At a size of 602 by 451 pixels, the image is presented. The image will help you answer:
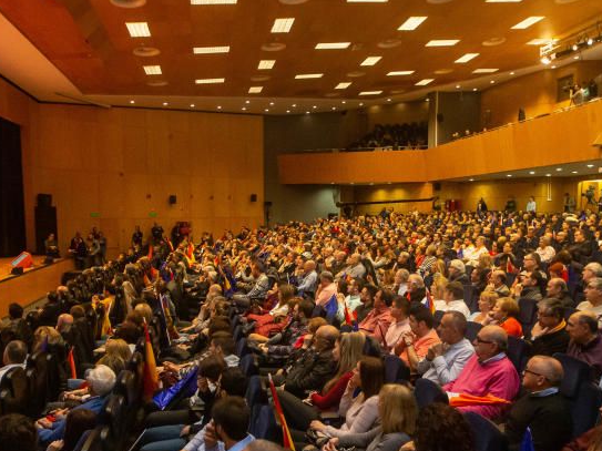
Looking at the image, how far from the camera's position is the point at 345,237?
1464 centimetres

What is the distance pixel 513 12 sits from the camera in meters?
12.8

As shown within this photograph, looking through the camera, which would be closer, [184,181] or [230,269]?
[230,269]

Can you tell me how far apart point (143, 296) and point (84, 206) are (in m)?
15.2

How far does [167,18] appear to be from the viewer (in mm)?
11555

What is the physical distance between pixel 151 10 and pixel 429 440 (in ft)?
34.4

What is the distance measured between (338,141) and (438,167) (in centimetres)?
632

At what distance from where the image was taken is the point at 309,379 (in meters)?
4.34

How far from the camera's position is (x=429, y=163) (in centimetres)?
2515

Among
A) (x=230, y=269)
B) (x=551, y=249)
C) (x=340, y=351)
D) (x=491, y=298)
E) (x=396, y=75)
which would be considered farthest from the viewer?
(x=396, y=75)

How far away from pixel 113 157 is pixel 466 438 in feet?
71.7

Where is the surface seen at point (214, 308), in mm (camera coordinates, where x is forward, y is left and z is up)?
(6715, 960, -932)

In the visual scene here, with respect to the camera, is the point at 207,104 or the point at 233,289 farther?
the point at 207,104

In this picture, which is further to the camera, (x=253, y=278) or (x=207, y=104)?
(x=207, y=104)

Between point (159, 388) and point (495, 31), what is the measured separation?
496 inches

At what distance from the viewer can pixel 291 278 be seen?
10.3 m

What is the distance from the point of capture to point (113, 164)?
2248cm

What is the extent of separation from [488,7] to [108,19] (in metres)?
7.26

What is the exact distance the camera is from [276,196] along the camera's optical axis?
27.6 m

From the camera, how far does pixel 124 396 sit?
3765mm

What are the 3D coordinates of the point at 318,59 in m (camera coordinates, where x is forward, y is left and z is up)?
(15.95, -0.46, 4.24)

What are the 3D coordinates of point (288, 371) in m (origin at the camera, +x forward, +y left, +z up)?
(4.98, 0.10, -1.22)

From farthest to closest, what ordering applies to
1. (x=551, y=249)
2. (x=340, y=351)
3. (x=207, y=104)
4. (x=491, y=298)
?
(x=207, y=104), (x=551, y=249), (x=491, y=298), (x=340, y=351)
